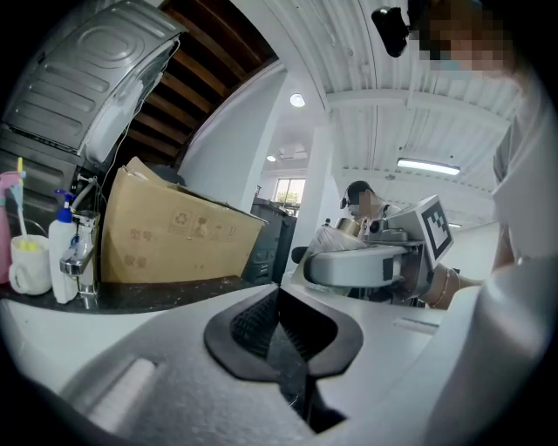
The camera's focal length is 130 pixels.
[INFO] camera-to-spot at pixel (314, 204) distance: 1.45 m.
[INFO] camera-to-spot at pixel (200, 119) distance: 1.32 m.
[INFO] camera-to-spot at pixel (180, 253) distance: 0.33 m.
